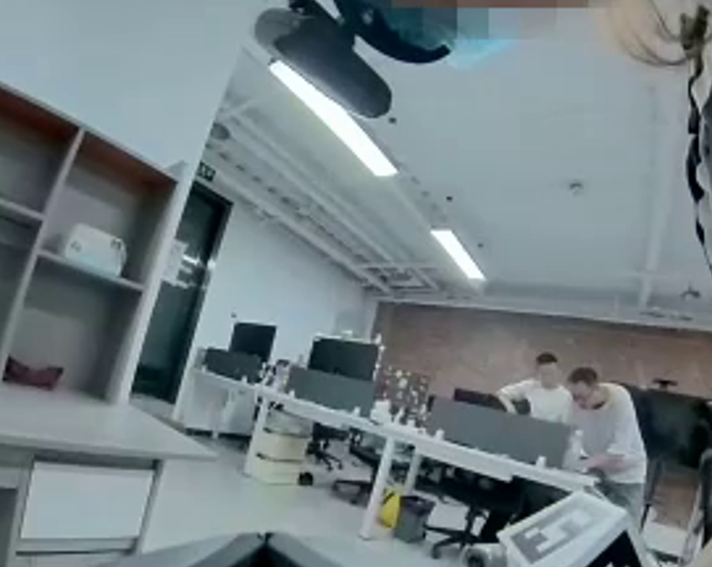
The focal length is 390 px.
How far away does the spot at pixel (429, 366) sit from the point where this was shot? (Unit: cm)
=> Maybe 541.6 centimetres.
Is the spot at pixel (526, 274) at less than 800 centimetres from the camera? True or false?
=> true
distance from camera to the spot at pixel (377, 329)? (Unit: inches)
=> About 236.6 inches from the camera.
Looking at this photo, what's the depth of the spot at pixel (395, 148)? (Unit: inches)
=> 133.3 inches.
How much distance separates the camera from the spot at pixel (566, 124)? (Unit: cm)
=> The depth is 265.7 centimetres.
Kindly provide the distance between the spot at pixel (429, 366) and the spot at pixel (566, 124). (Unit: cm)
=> About 354.7 centimetres.
